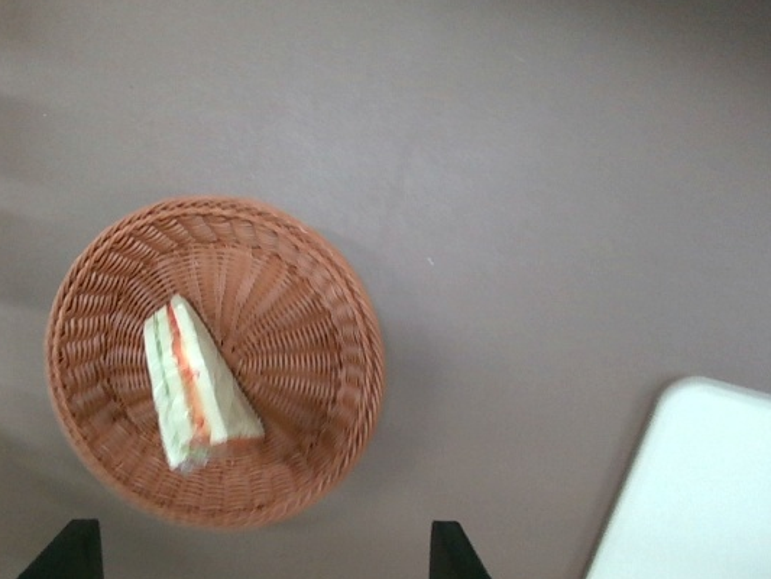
Q: Please tell me if, in the camera image, the end effector must shift up or down to be aimed at the basket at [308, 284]. Tell me briefly.
A: In the picture, up.
Q: What lateral offset separates the sandwich from the gripper's fingertips? Tell me briefly.
A: Estimate: 7.7 cm left.
Q: Sideways, where's the basket compared to the fingertips? Tell me briefly.
A: Something like 1.1 cm right.
Q: how far ahead of the gripper tips is the basket along its axis
Tell me briefly.
A: Estimated 35.1 cm.
